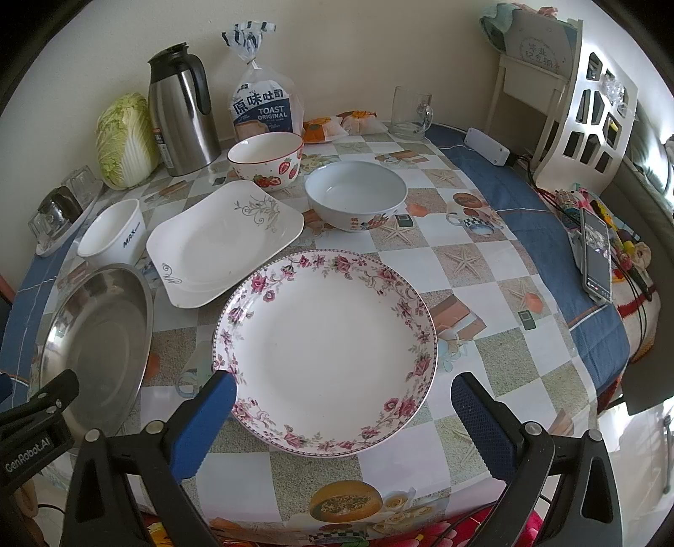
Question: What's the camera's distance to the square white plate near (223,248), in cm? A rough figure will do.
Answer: roughly 28 cm

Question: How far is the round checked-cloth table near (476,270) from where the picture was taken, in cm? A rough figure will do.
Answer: roughly 28 cm

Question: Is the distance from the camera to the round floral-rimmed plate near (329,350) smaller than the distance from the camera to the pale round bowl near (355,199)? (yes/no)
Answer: yes

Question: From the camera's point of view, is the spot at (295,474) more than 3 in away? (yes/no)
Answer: yes

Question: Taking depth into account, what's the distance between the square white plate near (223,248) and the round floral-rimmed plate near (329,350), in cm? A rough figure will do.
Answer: roughly 18 cm

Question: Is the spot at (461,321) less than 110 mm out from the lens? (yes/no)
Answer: no

